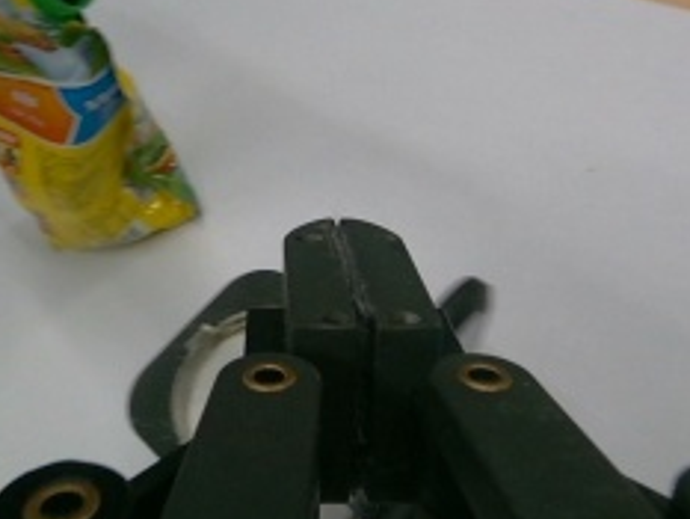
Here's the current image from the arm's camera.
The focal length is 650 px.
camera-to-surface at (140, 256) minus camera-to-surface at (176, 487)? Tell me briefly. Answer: Around 29.8 cm deeper.
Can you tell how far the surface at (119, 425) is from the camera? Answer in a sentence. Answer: The surface at (119, 425) sits about 29.7 cm away.
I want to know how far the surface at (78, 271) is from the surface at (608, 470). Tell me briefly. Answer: Somewhere around 34.6 cm.
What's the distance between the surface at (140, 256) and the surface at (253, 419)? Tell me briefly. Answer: Roughly 30.8 cm.
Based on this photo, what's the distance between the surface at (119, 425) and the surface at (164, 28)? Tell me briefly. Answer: 32.1 cm
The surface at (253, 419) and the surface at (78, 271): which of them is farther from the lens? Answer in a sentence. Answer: The surface at (78, 271), it's more distant.
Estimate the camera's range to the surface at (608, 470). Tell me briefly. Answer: Around 6.0 cm.
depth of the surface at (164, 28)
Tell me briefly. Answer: 48.5 cm from the camera.
